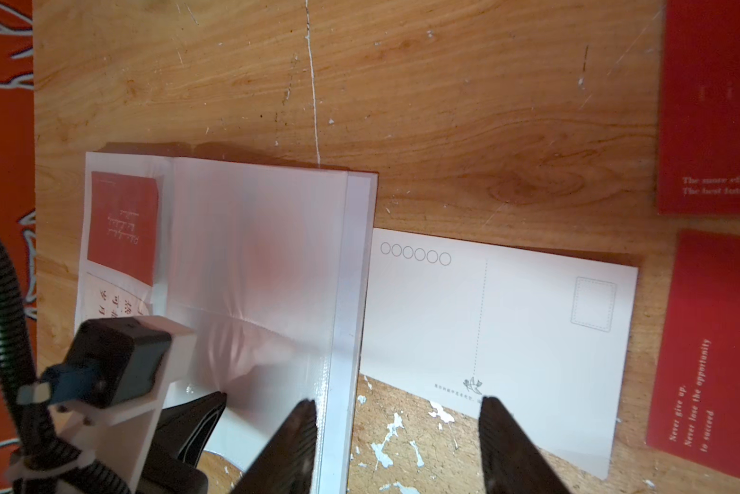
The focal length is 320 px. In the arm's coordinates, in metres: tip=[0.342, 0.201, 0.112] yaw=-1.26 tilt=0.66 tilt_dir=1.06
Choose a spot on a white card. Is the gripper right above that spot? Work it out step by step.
White card: pixel (502, 322)
Spot straight below the gripper: (480, 335)
Offset right in the picture ≈ 0.012 m
Offset up in the picture ≈ 0.008 m
Picture right, in the arm's axes = (cos(yaw), sin(yaw)) = (cos(-1.26), sin(-1.26)) = (0.306, -0.952)
Picture up, in the arm's axes = (-sin(yaw), cos(yaw)) = (0.952, 0.306)
Move = offset right × picture right + offset up × picture up = 0.012 × (0.306, -0.952) + 0.008 × (0.952, 0.306) = (0.011, -0.009) m
New position = tip + move = (0.342, 0.201) + (0.011, -0.009) = (0.353, 0.192) m
Distance to move = √(0.011² + (-0.009)²) = 0.014 m
Lined up (within 0.02 m)? 0.014 < 0.02, so yes
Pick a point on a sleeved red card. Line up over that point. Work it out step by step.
Sleeved red card: pixel (123, 196)
Spot straight below the gripper: (480, 335)
Offset right in the picture ≈ -0.357 m
Offset up in the picture ≈ 0.087 m
Picture right, in the arm's axes = (cos(yaw), sin(yaw)) = (cos(-1.26), sin(-1.26)) = (0.306, -0.952)
Picture up, in the arm's axes = (-sin(yaw), cos(yaw)) = (0.952, 0.306)
Move = offset right × picture right + offset up × picture up = -0.357 × (0.306, -0.952) + 0.087 × (0.952, 0.306) = (-0.026, 0.366) m
New position = tip + move = (0.342, 0.201) + (-0.026, 0.366) = (0.316, 0.567) m
Distance to move = √((-0.026)² + 0.366²) = 0.367 m
Lined up before the move (within 0.02 m)? 0.367 ≥ 0.02, so no
